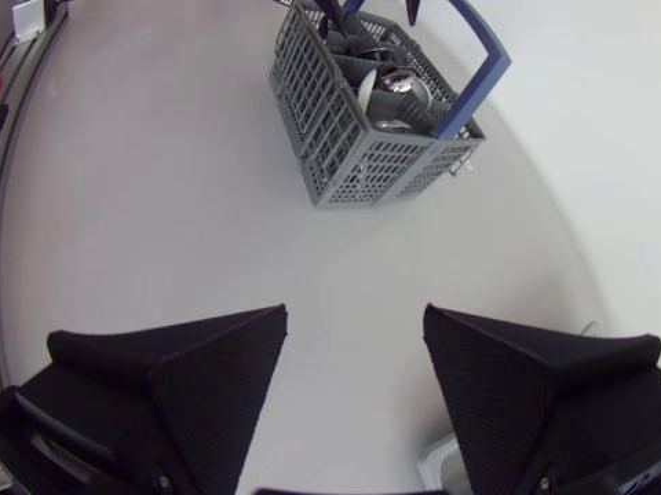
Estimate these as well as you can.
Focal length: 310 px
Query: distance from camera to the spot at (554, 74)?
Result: Roughly 47.2cm
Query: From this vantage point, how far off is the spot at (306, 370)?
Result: Roughly 23.7cm
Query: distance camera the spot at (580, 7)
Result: Roughly 34.2cm
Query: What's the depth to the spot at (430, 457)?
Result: Roughly 20.6cm
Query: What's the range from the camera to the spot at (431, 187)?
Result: Roughly 38.7cm
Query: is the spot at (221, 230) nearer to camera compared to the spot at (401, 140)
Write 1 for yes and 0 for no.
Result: 0
